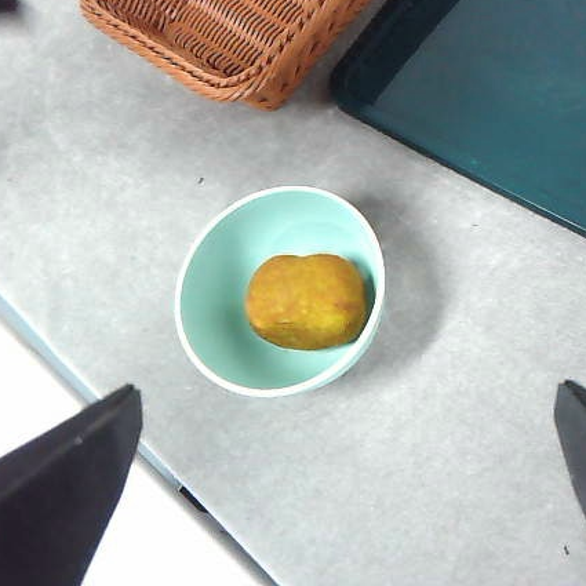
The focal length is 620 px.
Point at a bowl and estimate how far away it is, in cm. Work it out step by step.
Position in the image: (287, 219)
Opposite edges: (279, 188), (279, 395)
Span in the image = 395 - 188 = 207 px
Real span: about 11.8 cm
Depth = focal length * real span / span in the image = 620 * 11.8 / 207 = 35.3 cm
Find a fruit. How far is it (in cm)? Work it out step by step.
Position in the image: (305, 302)
Opposite edges: (245, 304), (364, 300)
Span in the image = sqrt((364 - 245)^2 + (304 - 300)^2) = 119 px
Real span: about 6.8 cm
Depth = focal length * real span / span in the image = 620 * 6.8 / 119 = 35.4 cm
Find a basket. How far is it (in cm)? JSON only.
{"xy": [235, 7], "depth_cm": 49.0}
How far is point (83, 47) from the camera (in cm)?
53.4
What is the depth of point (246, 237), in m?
0.378
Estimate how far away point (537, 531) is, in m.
0.308
